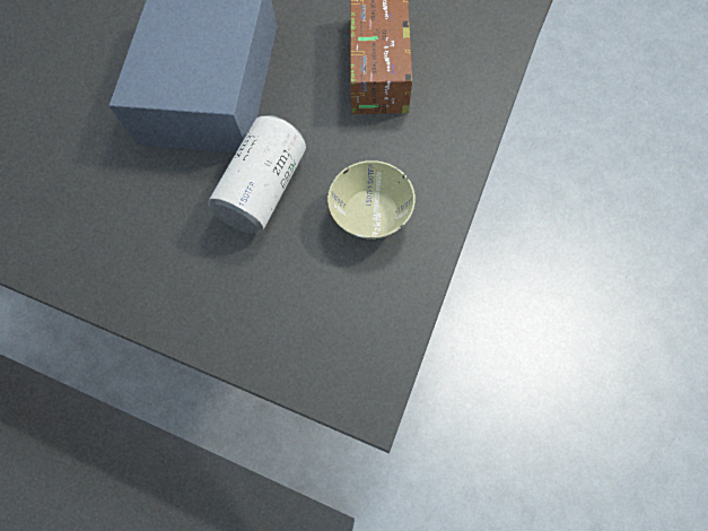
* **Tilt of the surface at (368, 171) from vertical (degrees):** 23 degrees
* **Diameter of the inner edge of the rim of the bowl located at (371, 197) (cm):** 9 centimetres
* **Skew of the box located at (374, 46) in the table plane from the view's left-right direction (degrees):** 90 degrees
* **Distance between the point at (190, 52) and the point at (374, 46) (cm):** 22 centimetres
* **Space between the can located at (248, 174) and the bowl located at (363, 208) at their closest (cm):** 5 centimetres
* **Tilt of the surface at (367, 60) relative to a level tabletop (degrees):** 0 degrees
